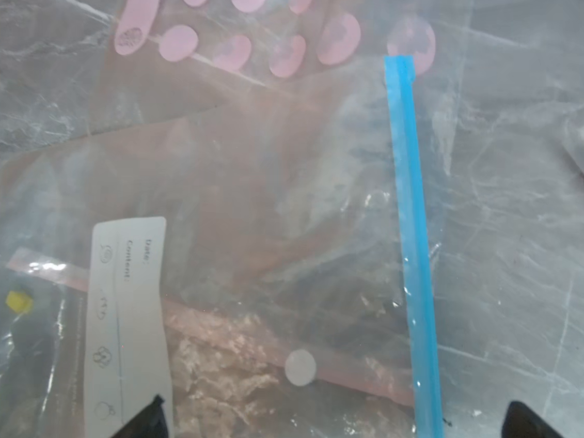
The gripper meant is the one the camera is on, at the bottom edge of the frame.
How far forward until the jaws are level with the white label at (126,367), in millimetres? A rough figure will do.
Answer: 84mm
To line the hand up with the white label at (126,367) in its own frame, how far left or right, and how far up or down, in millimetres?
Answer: 124mm left, 74mm down
